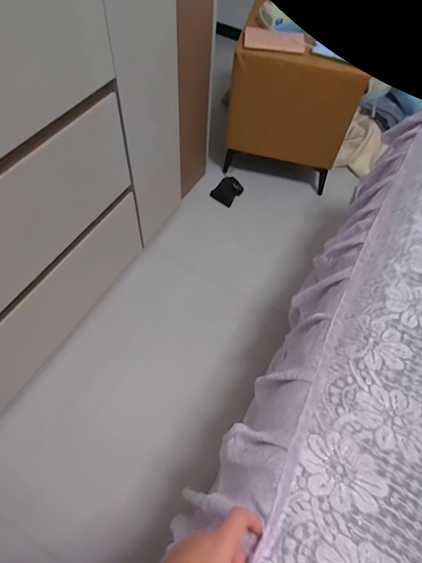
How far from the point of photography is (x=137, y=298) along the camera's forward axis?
53.10 inches

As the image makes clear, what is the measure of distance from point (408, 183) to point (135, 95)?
0.677 m

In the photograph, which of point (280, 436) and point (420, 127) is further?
point (420, 127)

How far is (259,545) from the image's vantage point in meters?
0.373

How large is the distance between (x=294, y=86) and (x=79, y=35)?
70.6 centimetres

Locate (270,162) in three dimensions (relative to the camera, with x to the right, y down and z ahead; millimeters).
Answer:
(226, -449, 1358)

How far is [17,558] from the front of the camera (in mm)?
788

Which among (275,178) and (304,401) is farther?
(275,178)

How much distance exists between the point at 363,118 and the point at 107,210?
115.8 cm

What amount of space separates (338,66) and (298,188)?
42.9 centimetres

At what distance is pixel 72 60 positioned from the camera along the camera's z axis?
2.053ft

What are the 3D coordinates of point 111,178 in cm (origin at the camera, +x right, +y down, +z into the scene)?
(-23.6, -24.4, 85.2)

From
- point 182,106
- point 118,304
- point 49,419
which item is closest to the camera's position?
point 49,419

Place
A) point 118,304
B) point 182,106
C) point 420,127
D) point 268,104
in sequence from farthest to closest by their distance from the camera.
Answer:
point 118,304, point 268,104, point 182,106, point 420,127

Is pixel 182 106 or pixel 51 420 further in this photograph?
pixel 182 106

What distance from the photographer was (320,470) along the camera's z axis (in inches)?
16.19

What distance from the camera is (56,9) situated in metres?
0.569

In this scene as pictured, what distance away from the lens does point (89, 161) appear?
0.767 metres

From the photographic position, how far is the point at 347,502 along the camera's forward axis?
39.7cm

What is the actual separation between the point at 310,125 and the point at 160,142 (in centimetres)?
50.6

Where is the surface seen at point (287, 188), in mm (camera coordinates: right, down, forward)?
(294, -356, 1383)

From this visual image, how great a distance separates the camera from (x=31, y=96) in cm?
58.7

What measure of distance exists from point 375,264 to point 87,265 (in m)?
0.680
